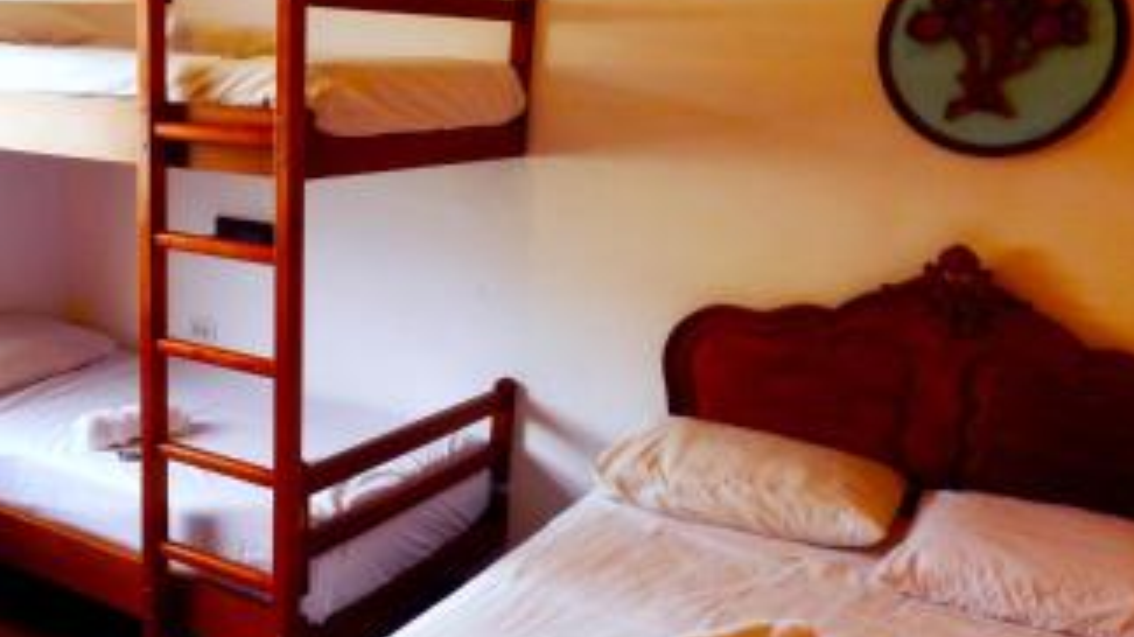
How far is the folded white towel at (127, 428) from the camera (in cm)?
300.2
